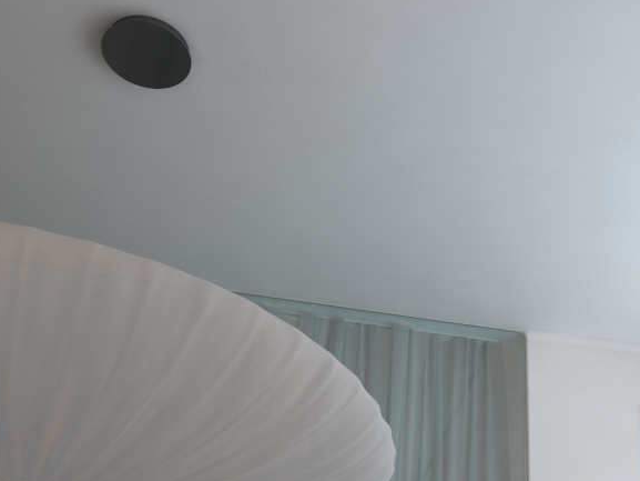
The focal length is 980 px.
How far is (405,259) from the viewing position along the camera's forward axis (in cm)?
340

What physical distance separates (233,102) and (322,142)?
0.29m

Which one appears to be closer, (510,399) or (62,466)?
(62,466)

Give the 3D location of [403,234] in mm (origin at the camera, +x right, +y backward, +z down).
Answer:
(279, -3293, -18)

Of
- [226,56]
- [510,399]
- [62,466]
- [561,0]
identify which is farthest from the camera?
[510,399]

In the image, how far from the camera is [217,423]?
1632 mm

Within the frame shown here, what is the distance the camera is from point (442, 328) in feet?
12.1

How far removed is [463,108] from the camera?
2.80 meters

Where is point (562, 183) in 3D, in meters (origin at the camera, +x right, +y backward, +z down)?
(0.75, -3.01, -0.17)

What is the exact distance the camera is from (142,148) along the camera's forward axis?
3084 mm

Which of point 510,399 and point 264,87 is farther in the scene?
point 510,399

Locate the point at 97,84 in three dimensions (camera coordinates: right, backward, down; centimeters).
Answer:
(-63, -288, -44)

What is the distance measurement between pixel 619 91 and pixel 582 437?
1.37 metres

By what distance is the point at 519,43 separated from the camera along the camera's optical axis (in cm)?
259

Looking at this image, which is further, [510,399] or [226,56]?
[510,399]

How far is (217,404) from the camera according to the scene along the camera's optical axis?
5.28 ft

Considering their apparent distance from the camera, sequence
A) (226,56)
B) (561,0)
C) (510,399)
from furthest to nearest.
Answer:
(510,399) > (226,56) > (561,0)

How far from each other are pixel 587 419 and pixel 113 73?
2.02 meters

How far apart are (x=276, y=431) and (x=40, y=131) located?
67.7 inches

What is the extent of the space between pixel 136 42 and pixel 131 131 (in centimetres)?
40

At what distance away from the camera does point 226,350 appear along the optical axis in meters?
1.56

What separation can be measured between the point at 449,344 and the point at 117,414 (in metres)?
2.20

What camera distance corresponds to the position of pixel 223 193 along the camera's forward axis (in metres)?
3.22
